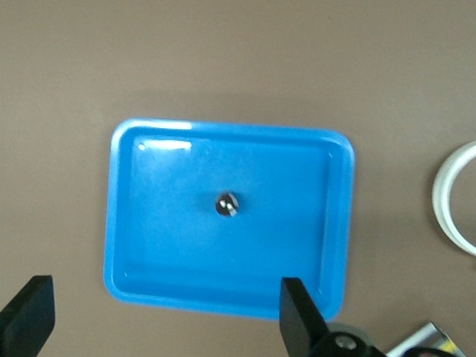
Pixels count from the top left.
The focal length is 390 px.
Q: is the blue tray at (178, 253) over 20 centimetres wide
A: yes
